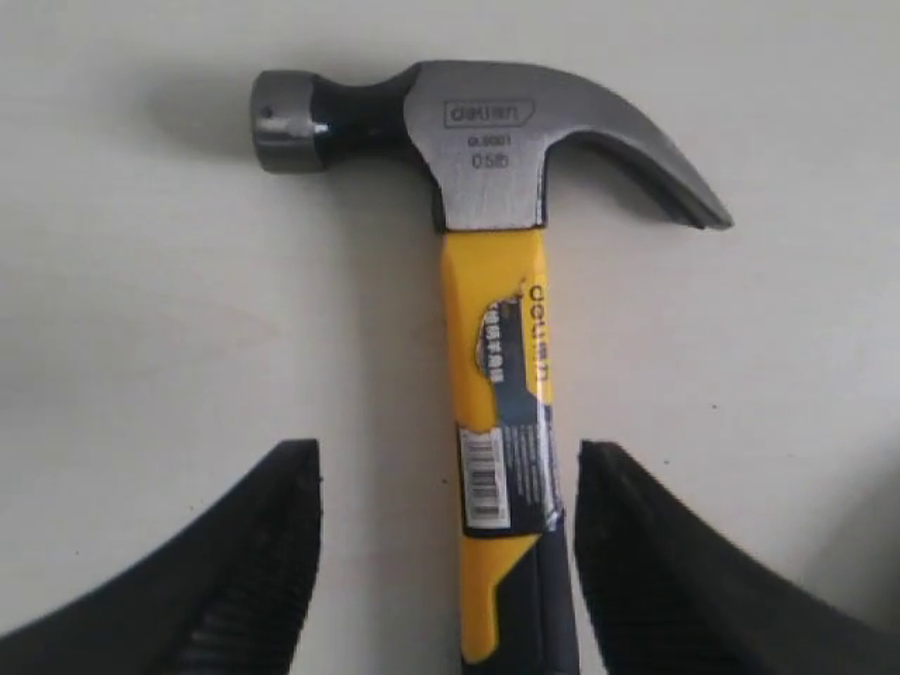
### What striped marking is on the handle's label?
A barcode

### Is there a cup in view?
No, there isn't.

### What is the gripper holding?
The gripper is not holding anything; its jaws are open.

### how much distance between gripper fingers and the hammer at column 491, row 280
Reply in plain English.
About 5.4cm.

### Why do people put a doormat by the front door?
It lets people wipe dirt and water off their shoes before going inside.

